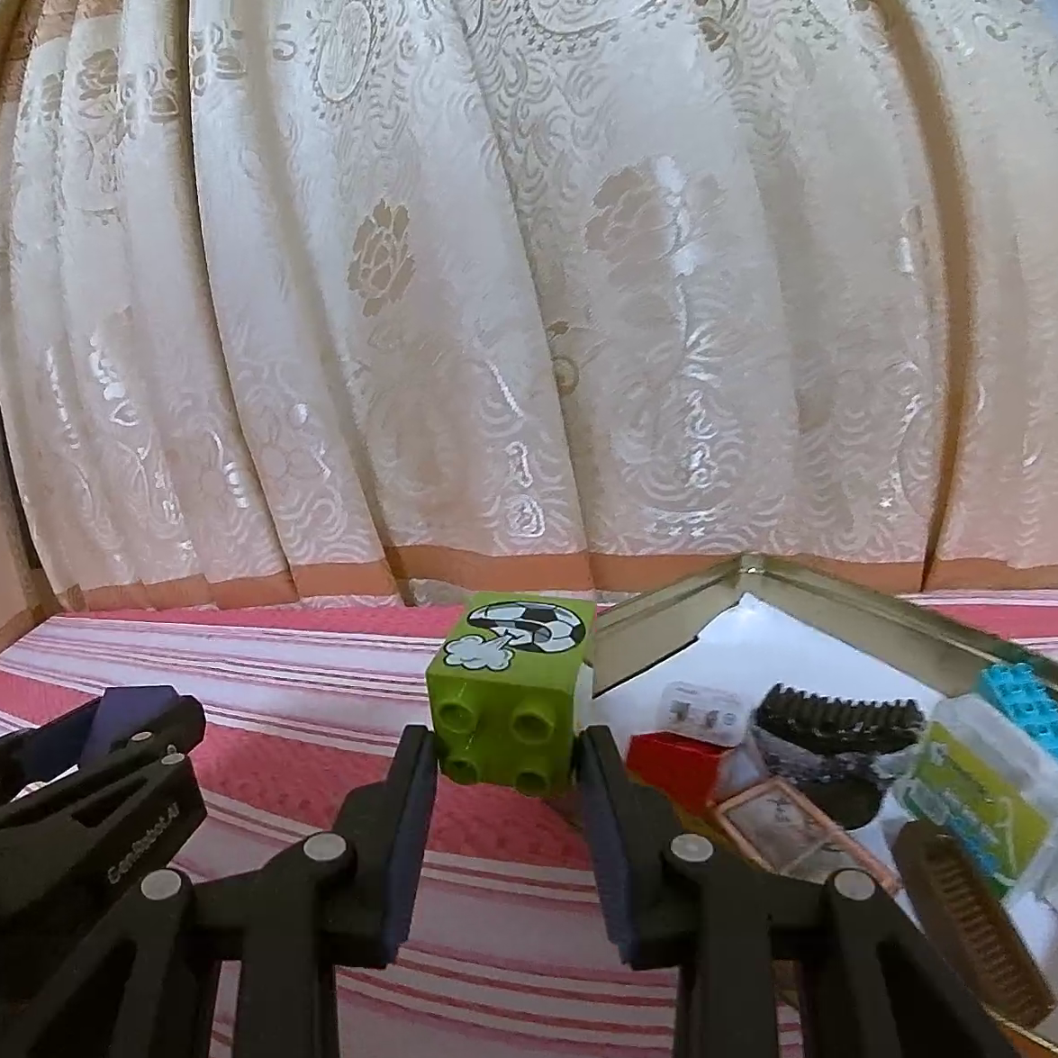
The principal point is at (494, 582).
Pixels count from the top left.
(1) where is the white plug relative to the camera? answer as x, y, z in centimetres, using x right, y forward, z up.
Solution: (7.8, 20.6, -4.7)
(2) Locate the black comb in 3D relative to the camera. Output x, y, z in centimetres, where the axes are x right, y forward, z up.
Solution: (12.9, 17.9, -4.9)
